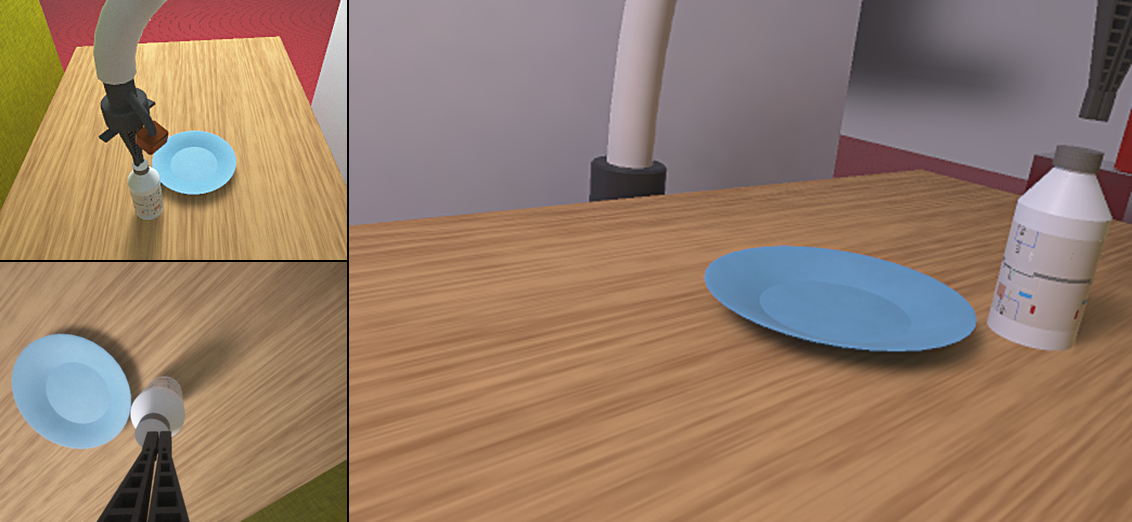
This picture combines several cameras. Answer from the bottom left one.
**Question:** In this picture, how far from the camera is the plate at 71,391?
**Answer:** Around 259 mm

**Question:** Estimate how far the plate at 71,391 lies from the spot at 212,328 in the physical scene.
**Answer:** Around 257 mm

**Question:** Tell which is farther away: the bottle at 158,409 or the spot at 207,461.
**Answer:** The spot at 207,461

